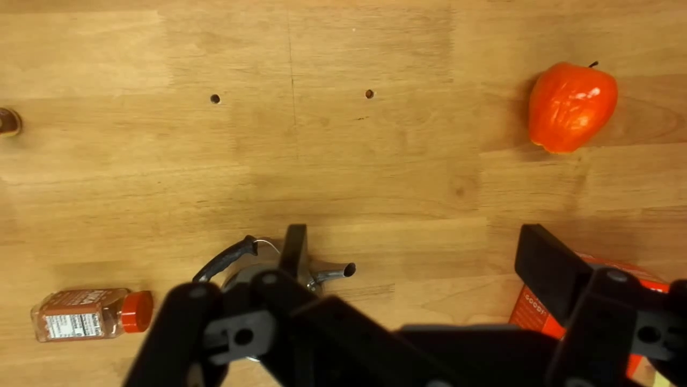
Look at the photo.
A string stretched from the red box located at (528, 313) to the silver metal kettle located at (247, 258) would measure 338 mm.
